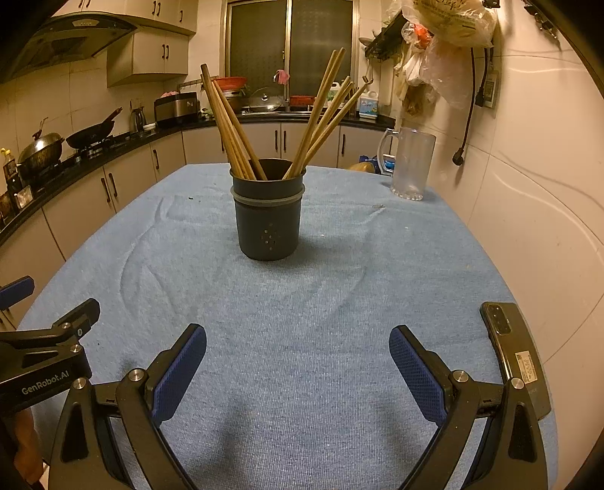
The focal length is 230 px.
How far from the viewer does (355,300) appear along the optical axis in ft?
0.741

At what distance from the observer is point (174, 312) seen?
203 millimetres

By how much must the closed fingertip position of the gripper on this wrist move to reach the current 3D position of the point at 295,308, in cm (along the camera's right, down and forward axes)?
(-0.3, 1.0, 8.8)

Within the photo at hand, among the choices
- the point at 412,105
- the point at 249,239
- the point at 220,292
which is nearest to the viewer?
the point at 220,292

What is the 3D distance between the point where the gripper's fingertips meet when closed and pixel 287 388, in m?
0.066

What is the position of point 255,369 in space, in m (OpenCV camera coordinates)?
(-0.034, 0.086, 0.167)

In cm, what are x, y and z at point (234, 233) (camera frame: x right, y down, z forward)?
(-8.7, -3.7, 31.1)

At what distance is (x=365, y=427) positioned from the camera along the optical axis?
0.129 m

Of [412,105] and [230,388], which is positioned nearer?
[230,388]

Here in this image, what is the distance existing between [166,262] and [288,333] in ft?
0.594

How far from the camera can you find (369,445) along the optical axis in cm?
11.8

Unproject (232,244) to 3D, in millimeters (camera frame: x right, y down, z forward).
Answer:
(-84, -21, 292)

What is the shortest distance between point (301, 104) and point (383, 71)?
72.1 cm

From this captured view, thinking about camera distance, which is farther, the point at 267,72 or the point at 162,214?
the point at 267,72

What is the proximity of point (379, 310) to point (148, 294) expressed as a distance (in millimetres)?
247

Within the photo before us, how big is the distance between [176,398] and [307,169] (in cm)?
54.6

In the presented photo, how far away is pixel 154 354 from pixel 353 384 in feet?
0.560

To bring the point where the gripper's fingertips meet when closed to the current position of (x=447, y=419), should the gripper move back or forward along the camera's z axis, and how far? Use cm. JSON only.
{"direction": "back", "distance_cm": 8.4}

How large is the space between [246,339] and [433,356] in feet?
0.498

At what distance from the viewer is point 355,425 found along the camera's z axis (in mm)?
131

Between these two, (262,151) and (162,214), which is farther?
(262,151)

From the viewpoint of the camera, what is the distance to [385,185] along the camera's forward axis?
492mm

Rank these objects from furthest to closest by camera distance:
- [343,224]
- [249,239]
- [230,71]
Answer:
1. [230,71]
2. [343,224]
3. [249,239]

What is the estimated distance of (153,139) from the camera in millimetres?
1040

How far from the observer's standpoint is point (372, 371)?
0.546ft

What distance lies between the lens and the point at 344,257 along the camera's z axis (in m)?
0.279

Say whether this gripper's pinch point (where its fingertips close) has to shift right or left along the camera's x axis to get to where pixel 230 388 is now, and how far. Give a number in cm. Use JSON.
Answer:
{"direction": "left", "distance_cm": 5.2}
